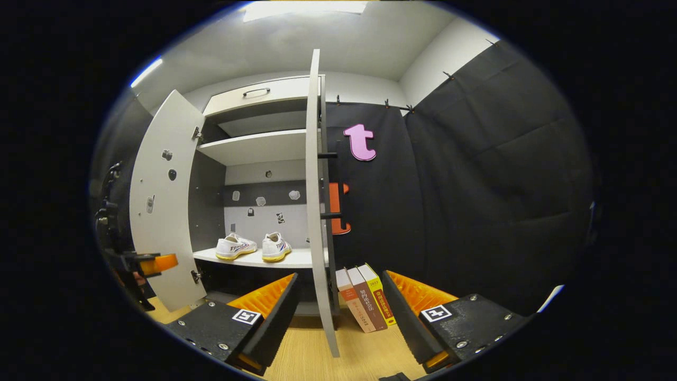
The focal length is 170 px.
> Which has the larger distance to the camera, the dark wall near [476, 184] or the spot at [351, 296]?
The dark wall near [476, 184], it's more distant.
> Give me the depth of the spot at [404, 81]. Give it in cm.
Roughly 149.2 cm from the viewpoint.
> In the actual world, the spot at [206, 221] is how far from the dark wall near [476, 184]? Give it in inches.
That's roughly 46.3 in.
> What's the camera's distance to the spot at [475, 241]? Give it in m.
Close to 0.556 m.
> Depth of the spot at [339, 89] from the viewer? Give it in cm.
Close to 150.4 cm.
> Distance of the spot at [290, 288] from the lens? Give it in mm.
The spot at [290, 288] sits about 116 mm away.
